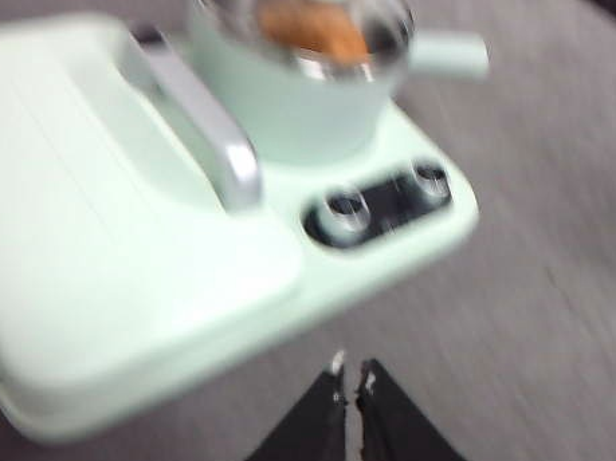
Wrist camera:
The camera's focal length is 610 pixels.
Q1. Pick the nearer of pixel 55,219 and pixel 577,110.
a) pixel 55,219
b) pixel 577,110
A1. a

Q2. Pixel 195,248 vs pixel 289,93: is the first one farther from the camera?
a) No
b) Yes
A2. a

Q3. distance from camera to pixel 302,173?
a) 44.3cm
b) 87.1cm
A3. a

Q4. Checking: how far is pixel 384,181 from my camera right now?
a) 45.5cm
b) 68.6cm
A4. a

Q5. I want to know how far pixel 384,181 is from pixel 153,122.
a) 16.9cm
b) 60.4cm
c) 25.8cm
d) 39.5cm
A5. a

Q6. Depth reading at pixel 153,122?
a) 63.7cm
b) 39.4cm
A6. b

